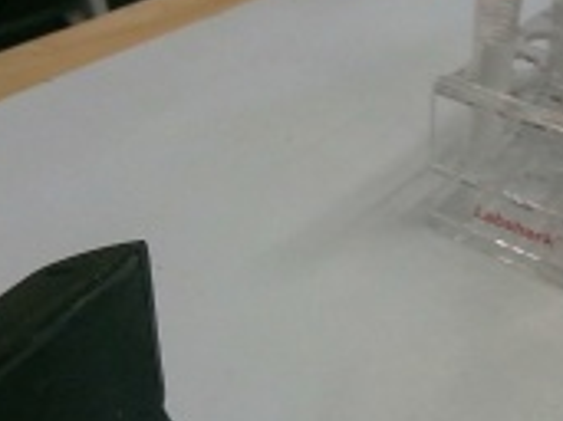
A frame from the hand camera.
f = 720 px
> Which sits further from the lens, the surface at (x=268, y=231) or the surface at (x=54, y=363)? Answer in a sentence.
Measured from the camera, the farther of the surface at (x=54, y=363) and the surface at (x=268, y=231) is the surface at (x=268, y=231).
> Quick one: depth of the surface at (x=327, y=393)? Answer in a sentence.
Along the camera's viewing axis, the surface at (x=327, y=393) is 0.253 meters out.
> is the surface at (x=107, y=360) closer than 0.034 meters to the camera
No.
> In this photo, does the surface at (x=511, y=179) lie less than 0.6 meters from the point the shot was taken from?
Yes.
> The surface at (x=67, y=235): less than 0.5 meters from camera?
Yes.
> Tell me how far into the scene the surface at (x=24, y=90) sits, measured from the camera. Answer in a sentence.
In this image, the depth of the surface at (x=24, y=90) is roughly 0.444 meters.
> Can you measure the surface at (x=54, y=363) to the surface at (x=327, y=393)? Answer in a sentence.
A string stretched from the surface at (x=54, y=363) to the surface at (x=327, y=393) would measure 0.189 meters.
